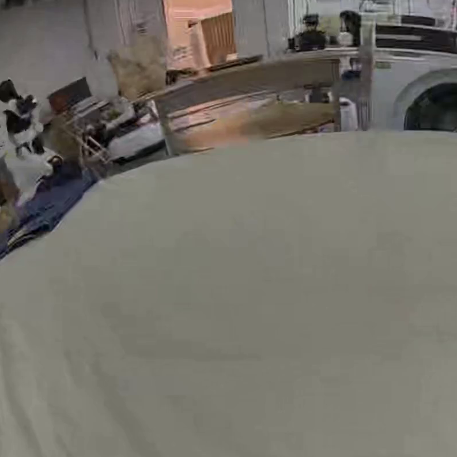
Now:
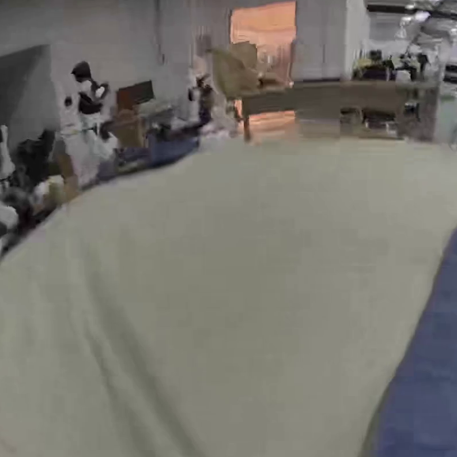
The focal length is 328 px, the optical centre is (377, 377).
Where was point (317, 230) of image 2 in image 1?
[146, 409]
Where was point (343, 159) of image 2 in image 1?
[227, 195]
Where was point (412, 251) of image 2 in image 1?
[257, 455]
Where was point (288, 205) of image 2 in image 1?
[127, 338]
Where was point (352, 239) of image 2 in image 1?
[183, 432]
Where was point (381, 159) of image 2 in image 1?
[276, 184]
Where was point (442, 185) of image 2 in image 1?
[343, 237]
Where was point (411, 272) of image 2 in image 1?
out of view
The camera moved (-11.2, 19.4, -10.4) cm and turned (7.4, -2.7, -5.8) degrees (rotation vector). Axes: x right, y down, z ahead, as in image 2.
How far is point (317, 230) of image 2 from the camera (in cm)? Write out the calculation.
In image 1: (146, 409)
Lens distortion: too large to triangulate
Depth ≈ 32.7 cm
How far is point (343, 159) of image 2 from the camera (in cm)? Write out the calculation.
In image 1: (227, 195)
Lens distortion: too large to triangulate
Depth ≈ 55.7 cm
